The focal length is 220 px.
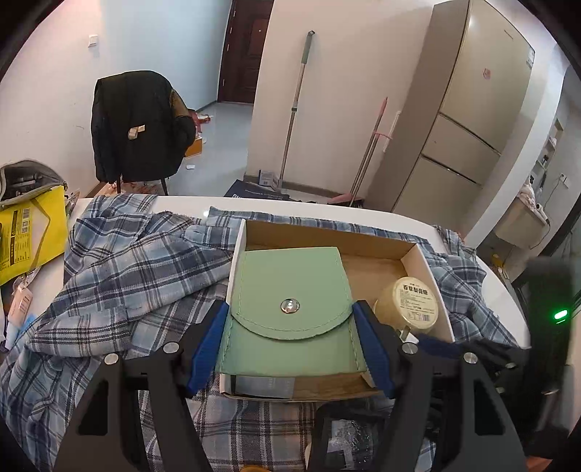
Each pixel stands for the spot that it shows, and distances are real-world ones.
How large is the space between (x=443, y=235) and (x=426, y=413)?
46.3 cm

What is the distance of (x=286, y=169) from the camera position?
61.51 inches

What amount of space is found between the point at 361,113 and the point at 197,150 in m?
1.50

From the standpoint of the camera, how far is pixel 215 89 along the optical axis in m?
3.10

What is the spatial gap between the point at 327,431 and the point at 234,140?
257.8cm

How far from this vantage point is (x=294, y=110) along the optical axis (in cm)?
121.6

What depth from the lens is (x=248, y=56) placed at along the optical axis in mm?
2747

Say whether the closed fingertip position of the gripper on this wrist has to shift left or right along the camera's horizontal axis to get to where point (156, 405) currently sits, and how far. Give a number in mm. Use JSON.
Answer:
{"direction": "left", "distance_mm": 39}

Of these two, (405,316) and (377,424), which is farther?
(405,316)

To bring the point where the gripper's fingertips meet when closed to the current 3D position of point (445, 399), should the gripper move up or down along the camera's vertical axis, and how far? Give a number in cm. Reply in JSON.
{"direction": "down", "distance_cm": 2.5}

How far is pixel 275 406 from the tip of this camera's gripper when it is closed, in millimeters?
112

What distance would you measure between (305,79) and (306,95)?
4.36 inches

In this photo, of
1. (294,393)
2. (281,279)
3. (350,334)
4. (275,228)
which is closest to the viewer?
(350,334)

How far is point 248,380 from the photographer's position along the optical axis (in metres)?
0.15

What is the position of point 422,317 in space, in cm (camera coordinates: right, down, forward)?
(13.7, 7.5, 19.4)

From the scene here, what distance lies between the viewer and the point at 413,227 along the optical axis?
1.306 ft

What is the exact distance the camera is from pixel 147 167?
1.01 metres

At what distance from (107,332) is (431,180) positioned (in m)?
1.35

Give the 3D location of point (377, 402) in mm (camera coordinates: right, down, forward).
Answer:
(86, 157, 169)

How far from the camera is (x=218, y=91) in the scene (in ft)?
10.66

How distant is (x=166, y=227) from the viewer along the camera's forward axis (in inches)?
10.07

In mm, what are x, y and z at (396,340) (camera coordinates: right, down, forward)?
(43, 38, 77)

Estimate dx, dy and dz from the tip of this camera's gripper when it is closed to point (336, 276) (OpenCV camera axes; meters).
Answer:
(0.028, -0.016, 0.003)

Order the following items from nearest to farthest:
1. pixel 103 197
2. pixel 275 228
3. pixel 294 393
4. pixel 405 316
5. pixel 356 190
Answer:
pixel 294 393 < pixel 405 316 < pixel 275 228 < pixel 103 197 < pixel 356 190

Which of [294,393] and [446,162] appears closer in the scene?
[294,393]

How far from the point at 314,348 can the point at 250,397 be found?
86 mm

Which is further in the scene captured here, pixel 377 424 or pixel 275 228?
pixel 275 228
